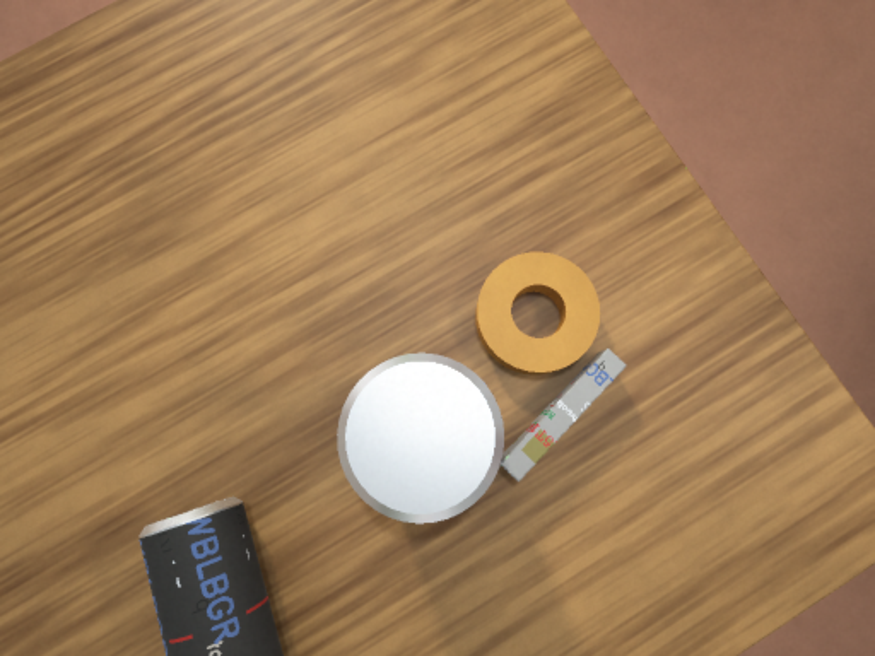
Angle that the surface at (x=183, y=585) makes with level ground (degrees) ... 0
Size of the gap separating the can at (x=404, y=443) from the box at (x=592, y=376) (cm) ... 1
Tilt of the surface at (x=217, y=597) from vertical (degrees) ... 60
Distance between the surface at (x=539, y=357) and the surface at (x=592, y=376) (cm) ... 3
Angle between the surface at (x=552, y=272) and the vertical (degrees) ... 90
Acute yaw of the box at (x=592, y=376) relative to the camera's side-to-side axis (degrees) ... 46
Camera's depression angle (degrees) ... 81
